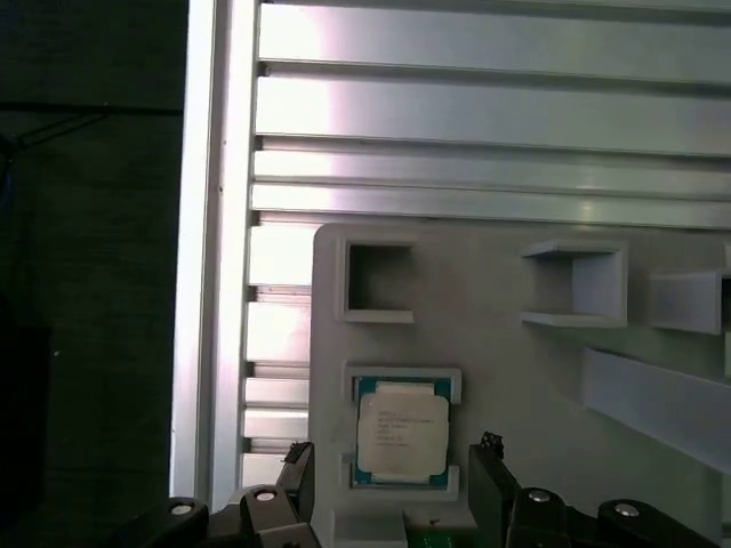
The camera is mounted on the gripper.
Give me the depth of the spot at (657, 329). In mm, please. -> 237 mm
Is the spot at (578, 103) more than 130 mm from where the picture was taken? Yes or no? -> yes
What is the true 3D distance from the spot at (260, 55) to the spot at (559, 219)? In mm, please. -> 182 mm
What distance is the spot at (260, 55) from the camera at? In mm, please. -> 240 mm
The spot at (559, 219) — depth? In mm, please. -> 242 mm
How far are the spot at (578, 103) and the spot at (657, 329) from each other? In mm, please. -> 128 mm
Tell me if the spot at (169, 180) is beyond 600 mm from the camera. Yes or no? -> yes
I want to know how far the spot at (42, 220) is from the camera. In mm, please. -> 1077 mm
